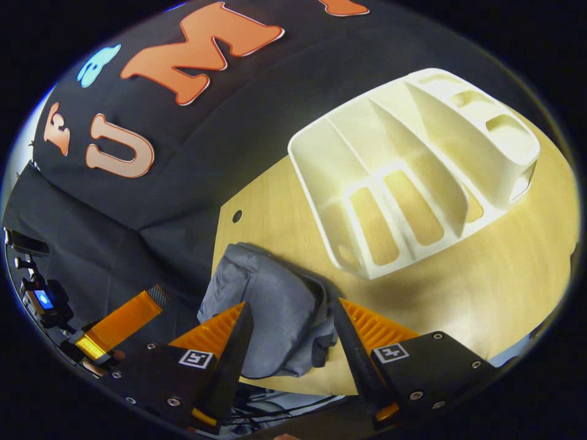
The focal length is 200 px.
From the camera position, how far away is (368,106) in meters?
0.235

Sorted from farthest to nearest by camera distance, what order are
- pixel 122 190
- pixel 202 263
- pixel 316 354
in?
pixel 202 263
pixel 122 190
pixel 316 354

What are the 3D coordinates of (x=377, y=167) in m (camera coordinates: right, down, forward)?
(0.160, -0.114, 0.337)

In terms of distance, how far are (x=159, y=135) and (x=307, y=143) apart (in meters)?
0.469

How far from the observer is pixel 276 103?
435 millimetres

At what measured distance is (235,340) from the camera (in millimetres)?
84

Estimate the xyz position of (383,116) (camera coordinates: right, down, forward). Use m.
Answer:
(0.143, -0.185, 0.245)

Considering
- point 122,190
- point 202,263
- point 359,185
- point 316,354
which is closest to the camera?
point 316,354

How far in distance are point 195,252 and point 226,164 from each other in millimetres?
517

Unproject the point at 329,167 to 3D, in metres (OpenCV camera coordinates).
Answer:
(0.064, -0.104, 0.330)

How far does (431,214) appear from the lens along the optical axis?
25.2 centimetres

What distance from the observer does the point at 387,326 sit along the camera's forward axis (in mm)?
89

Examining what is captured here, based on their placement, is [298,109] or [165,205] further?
[165,205]

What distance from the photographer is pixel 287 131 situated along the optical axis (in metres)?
0.529

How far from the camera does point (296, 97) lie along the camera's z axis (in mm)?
425

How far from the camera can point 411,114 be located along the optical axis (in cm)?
23.8

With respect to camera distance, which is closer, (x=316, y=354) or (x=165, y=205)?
(x=316, y=354)

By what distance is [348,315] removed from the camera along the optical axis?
0.359 feet

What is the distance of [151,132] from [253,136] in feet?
1.049

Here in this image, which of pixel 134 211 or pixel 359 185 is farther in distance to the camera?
pixel 134 211

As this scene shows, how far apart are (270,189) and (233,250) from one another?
25.6cm

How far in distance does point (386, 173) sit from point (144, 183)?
30.56 inches

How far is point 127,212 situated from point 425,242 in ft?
3.397
